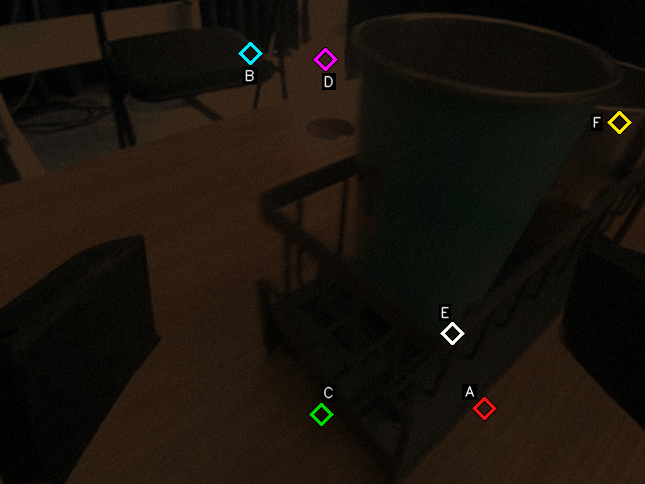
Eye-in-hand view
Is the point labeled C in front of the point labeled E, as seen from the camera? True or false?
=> false
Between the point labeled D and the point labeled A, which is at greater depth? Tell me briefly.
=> The point labeled D.
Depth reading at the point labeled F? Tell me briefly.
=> 191mm, roughly.
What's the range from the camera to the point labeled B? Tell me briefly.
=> About 1104mm from the camera.
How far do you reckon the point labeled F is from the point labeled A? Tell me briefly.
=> Best guess: 146mm.
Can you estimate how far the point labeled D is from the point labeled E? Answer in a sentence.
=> That's roughly 2354mm.
